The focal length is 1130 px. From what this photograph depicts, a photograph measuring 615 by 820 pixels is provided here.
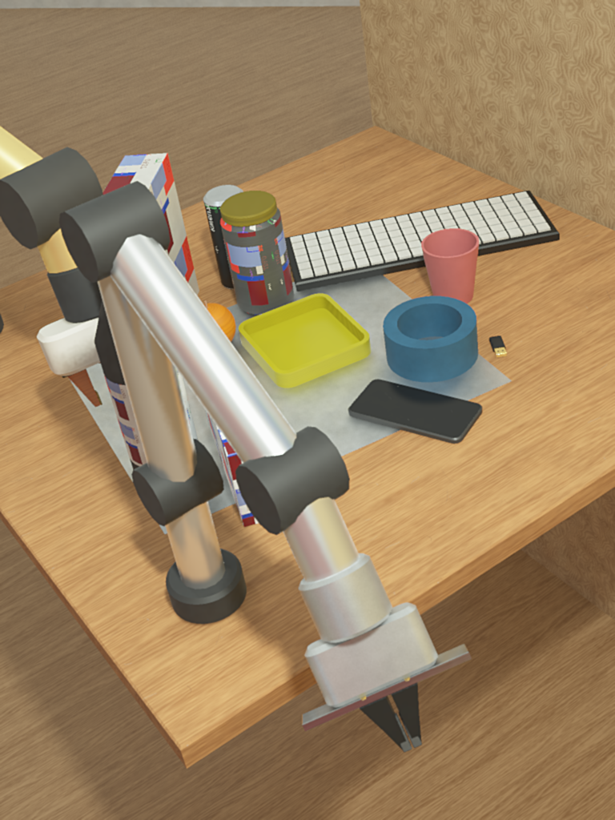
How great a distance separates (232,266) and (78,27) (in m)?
3.857

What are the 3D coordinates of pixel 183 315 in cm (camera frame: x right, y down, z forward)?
(-8.8, -6.7, 80.3)

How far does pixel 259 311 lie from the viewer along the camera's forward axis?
1.459 m

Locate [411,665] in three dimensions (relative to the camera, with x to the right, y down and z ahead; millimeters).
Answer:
(73, 181, 802)

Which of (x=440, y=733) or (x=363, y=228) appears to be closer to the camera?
(x=363, y=228)

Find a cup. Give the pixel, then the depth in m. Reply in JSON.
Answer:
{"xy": [452, 269], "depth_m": 1.381}

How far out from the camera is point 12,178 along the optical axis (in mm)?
1110

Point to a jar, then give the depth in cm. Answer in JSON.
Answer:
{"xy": [256, 251], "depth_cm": 140.5}

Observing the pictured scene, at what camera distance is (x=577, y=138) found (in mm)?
1500

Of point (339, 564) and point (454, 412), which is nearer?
point (339, 564)

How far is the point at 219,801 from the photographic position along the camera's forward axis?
1785 millimetres

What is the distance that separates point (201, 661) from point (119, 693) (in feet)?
3.345

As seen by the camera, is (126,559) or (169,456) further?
(126,559)

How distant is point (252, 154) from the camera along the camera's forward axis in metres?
3.641

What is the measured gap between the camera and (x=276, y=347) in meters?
1.401

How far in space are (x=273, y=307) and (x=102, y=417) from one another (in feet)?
0.886

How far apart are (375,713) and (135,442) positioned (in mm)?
468

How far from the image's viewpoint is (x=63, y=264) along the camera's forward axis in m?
1.148

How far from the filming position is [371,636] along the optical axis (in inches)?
31.53
